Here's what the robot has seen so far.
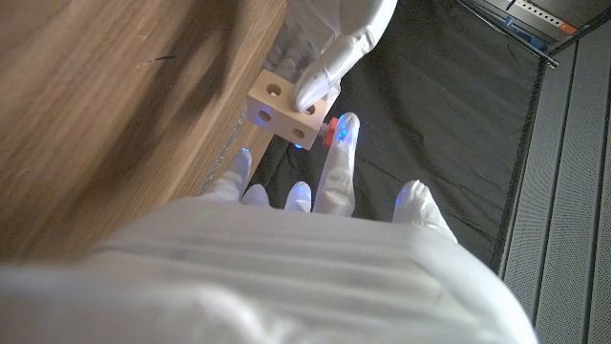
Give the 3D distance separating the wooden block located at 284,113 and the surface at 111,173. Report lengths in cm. 15.2 cm.
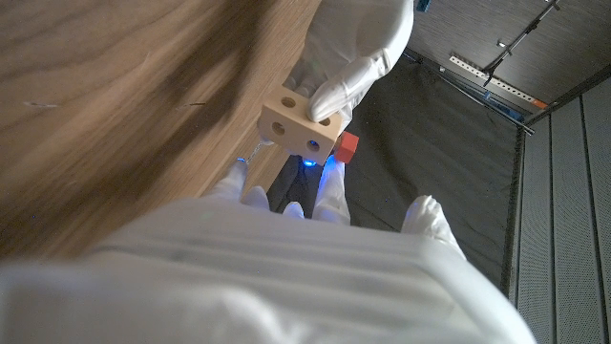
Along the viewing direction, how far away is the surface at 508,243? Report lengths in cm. 74.2 cm.
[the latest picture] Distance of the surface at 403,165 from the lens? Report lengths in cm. 78.8 cm.
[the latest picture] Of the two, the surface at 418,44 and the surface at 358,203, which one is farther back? The surface at 418,44.
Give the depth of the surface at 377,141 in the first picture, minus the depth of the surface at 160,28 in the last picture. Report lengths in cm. 54.7 cm.
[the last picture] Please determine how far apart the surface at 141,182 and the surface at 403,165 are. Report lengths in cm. 77.8 cm.
